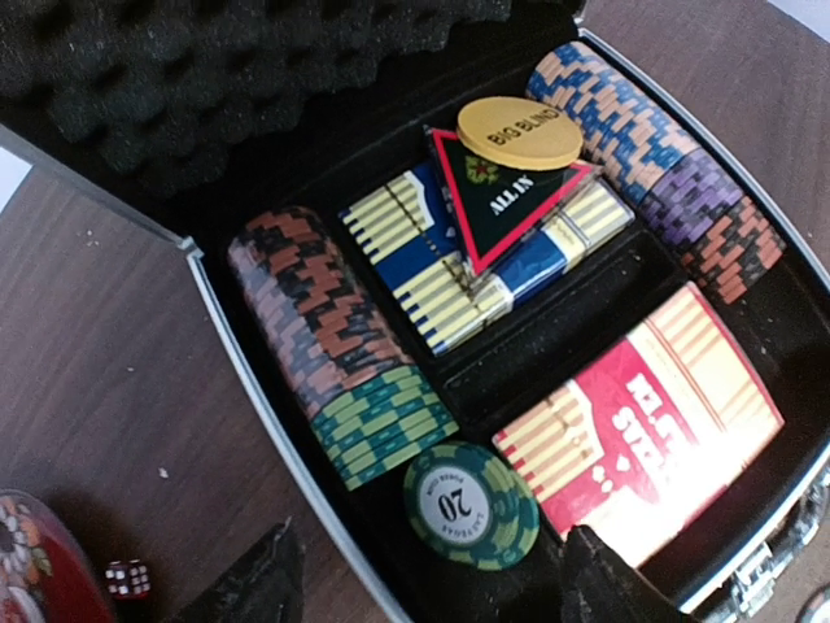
In terms of horizontal position, does the yellow disc sit left of the gripper?
A) Yes B) No
Answer: B
Can you tell me whether moving the gripper 0.2 m forward would bring its fingertips beyond the yellow disc?
A) No B) Yes
Answer: B
Is the green chip aligned with the gripper's forward direction to within 0.04 m?
A) No B) Yes
Answer: B
Horizontally in the frame, is the red card box at <645, 428> to the right or left of the hand?
A) right B) left
Answer: A
Toward the blue card box at <448, 260>, how far does the red card box at <645, 428> need to go in each camera direction: left/right, up/down, forward/back?
A) 0.062 m to the left; 0.055 m down; 0.023 m forward B) 0.062 m to the left; 0.055 m up; 0.023 m forward C) 0.062 m to the right; 0.055 m up; 0.023 m forward D) 0.062 m to the right; 0.055 m down; 0.023 m forward
Answer: B
The yellow disc is the goal: which vertical direction on screen gets the green chip there?
A) up B) down
Answer: A
